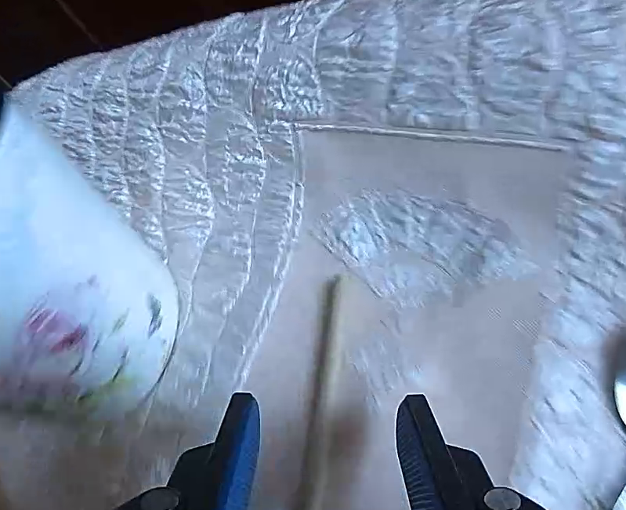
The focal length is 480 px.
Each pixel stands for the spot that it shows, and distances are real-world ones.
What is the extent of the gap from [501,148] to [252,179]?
0.328ft

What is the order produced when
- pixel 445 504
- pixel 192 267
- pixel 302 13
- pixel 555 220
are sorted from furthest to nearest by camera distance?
pixel 192 267
pixel 302 13
pixel 555 220
pixel 445 504

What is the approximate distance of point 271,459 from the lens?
0.157 metres

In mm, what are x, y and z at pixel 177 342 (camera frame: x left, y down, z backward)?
(57, 36, -197)

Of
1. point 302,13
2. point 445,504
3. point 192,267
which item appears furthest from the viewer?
point 192,267

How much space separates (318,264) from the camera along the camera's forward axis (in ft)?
0.596

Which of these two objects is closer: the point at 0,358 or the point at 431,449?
the point at 431,449

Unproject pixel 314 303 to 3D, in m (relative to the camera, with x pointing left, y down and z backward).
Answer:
(-0.001, 0.018, -0.177)

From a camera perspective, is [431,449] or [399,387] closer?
[431,449]

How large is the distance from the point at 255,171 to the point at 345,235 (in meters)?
0.048

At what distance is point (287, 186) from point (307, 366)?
0.071 meters

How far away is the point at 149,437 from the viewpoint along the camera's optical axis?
0.597 ft

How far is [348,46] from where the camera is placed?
0.169m

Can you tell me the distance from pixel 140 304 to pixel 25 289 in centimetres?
5.7

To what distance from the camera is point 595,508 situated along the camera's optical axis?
0.360 feet

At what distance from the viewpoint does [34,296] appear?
0.122 meters

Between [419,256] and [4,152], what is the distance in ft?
0.446

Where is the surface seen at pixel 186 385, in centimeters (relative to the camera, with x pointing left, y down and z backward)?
(5.1, 5.2, -18.6)

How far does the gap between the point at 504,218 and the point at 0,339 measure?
157 mm

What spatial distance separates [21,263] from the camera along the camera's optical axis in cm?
11.7

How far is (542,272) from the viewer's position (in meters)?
0.141

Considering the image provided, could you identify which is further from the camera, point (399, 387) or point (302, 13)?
point (302, 13)

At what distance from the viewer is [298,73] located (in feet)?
0.585
